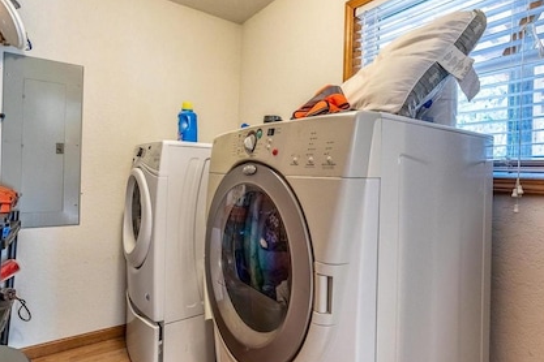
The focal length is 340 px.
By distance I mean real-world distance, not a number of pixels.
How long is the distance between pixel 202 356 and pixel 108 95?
1685mm

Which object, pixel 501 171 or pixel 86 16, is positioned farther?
pixel 86 16

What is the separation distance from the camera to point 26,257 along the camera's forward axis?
6.69 ft

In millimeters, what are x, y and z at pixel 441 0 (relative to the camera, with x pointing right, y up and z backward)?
(710, 754, -1362)

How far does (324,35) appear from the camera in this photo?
192cm

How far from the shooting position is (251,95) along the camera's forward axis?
2592mm

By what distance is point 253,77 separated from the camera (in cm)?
257

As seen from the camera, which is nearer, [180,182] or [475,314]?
[475,314]

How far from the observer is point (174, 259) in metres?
1.77

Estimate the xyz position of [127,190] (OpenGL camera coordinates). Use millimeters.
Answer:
(-898, -57, -2177)

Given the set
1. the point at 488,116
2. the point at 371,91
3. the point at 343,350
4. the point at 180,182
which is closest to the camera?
the point at 343,350

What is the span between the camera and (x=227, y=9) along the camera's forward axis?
2485mm

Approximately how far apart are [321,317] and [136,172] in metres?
1.52

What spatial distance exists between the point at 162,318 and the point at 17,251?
3.22 ft

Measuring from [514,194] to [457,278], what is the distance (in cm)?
36

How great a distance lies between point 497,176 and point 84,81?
7.44 feet

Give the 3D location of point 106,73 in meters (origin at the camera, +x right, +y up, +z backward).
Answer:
(-1.05, 0.69, -2.21)

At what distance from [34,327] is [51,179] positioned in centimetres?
87

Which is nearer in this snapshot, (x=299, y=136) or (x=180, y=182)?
(x=299, y=136)

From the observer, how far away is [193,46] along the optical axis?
2.52 metres

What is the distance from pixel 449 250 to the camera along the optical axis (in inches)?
37.0

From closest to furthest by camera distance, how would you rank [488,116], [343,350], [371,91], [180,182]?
[343,350]
[371,91]
[488,116]
[180,182]

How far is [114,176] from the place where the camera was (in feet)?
7.50
